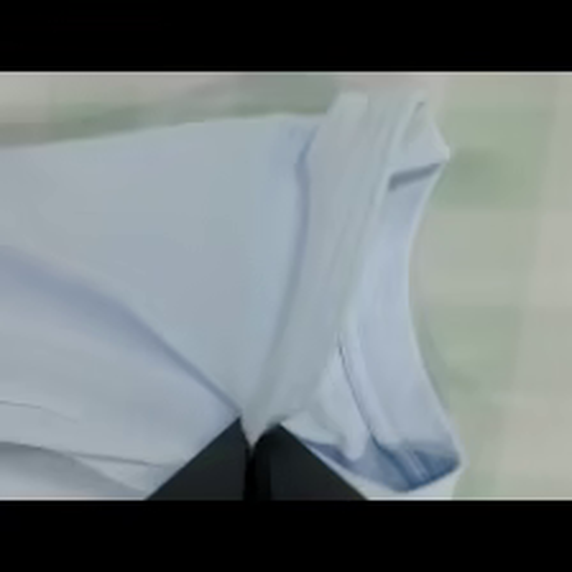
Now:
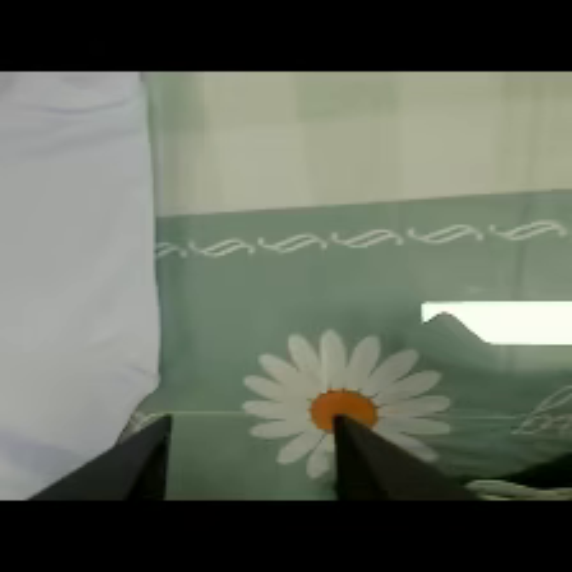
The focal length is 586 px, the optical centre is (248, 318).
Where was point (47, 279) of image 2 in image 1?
out of view
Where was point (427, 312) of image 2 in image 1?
out of view
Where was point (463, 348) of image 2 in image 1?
out of view
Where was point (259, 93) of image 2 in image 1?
out of view
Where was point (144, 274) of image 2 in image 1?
out of view
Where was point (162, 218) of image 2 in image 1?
out of view
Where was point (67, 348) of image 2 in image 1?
out of view
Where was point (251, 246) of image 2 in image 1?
out of view
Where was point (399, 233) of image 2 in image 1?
out of view
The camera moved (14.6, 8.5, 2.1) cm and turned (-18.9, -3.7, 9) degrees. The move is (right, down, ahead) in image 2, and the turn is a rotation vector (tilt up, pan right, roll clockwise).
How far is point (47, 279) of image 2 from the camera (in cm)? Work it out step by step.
Match in image 1: out of view, so can't triangulate
Estimated depth ≈ 32.0 cm
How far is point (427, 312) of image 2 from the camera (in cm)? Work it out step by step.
Match in image 1: out of view, so can't triangulate
Estimated depth ≈ 29.7 cm
